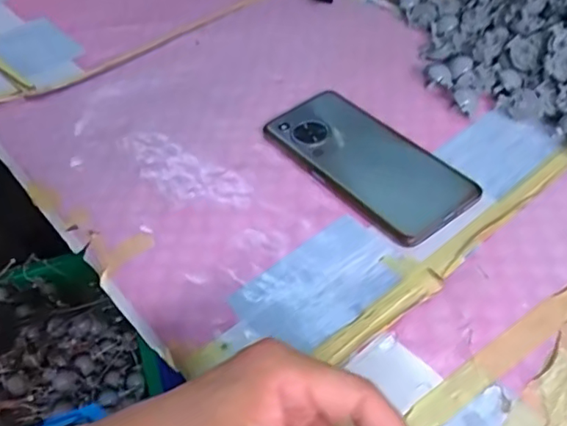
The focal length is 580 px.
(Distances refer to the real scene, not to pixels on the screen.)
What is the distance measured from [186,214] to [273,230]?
0.223ft

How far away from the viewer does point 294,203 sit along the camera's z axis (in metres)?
0.424

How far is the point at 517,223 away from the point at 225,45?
1.072 ft

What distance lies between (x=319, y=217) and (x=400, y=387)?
0.443ft

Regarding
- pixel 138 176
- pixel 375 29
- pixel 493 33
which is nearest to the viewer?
pixel 138 176

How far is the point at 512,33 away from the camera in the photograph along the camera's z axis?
1.622 ft

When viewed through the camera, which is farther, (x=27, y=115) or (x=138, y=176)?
(x=27, y=115)

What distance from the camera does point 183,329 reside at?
363mm

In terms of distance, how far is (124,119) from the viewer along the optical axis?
0.504m

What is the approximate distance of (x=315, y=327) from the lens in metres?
0.357

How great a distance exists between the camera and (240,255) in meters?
0.399

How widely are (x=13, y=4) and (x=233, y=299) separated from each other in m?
0.507

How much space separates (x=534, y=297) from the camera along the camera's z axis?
0.355 metres

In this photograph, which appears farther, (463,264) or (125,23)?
(125,23)

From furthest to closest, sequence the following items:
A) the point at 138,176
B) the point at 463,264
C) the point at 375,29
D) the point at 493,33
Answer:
the point at 375,29 → the point at 493,33 → the point at 138,176 → the point at 463,264

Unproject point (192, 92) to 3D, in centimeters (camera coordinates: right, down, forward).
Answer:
(-8.3, -11.0, 53.0)

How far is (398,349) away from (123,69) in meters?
0.384

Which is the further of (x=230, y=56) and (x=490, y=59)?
(x=230, y=56)

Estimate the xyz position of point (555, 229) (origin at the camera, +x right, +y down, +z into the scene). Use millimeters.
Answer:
(181, 11, 388)

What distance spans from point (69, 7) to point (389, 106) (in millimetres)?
363

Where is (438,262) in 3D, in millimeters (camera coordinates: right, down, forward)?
(101, 32, 380)

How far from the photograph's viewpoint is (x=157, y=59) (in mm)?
572

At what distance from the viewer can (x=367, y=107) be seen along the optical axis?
0.497 m
